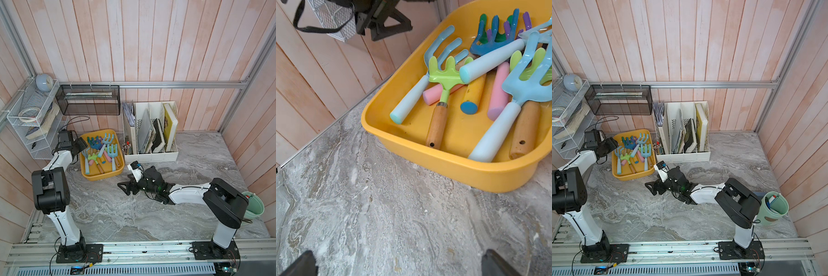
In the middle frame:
The gap from the gripper tips to the hand rakes at (542,80) is around 27 centimetres.
